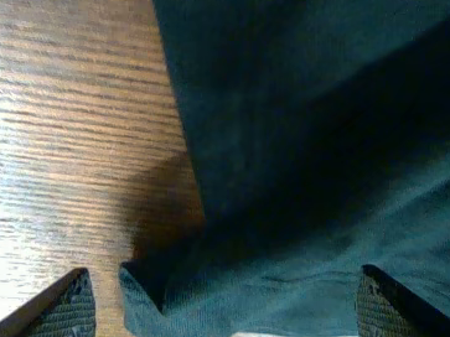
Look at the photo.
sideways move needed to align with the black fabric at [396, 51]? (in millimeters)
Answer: Estimate: 35 mm to the right.
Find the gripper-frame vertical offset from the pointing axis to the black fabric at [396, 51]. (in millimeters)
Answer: Move the gripper 54 mm up.
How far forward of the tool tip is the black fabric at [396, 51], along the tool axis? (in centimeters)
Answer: Still 1.0 cm.
